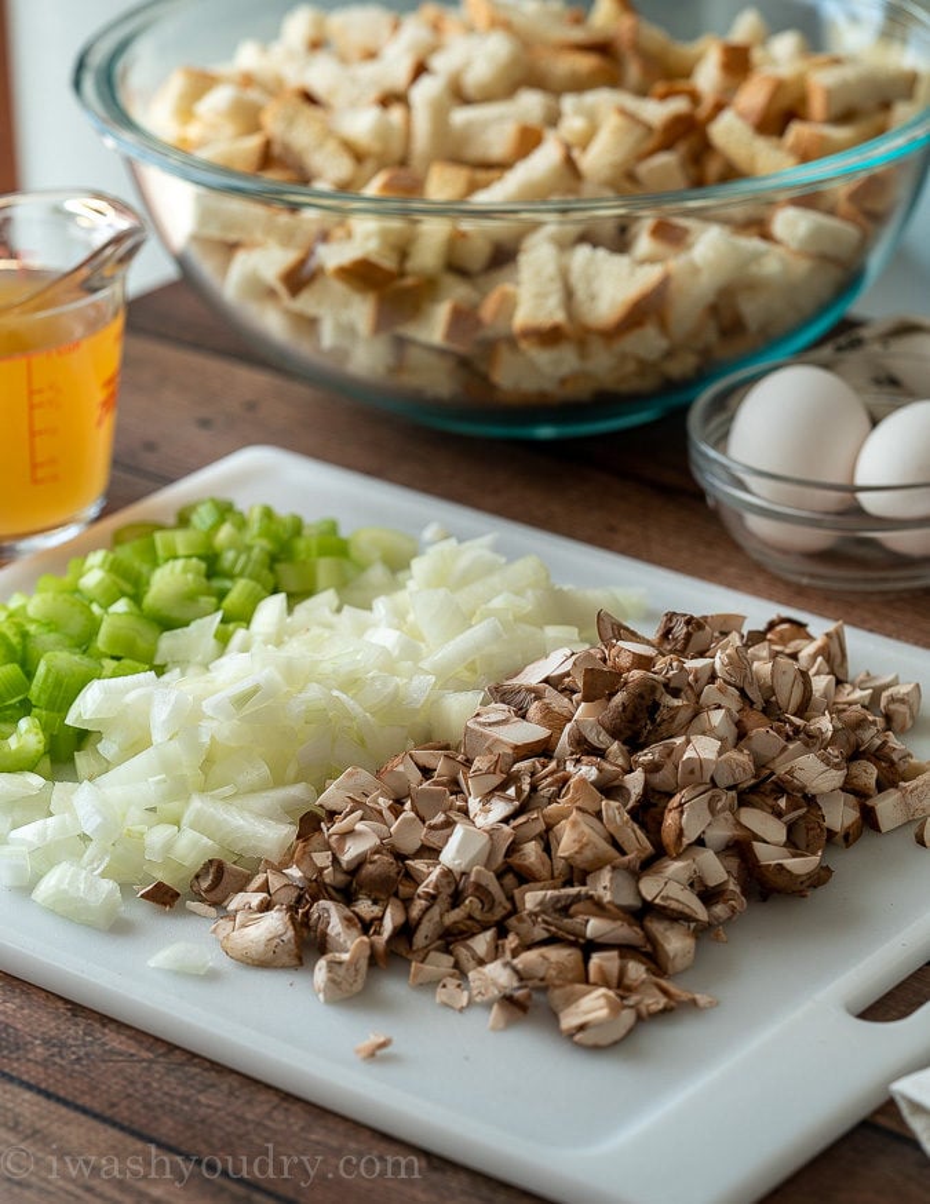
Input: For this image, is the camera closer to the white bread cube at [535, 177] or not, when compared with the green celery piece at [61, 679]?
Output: No
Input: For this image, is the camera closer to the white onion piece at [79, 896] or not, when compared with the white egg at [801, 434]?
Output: Yes
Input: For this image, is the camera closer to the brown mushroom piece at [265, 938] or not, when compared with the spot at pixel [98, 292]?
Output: Yes
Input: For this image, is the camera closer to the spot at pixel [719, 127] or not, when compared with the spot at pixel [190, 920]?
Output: No
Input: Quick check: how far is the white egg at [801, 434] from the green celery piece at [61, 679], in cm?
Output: ~23.4 centimeters
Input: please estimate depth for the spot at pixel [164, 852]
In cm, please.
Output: ~64.4 centimeters
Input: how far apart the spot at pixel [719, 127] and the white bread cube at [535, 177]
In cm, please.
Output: ~6.7 centimeters
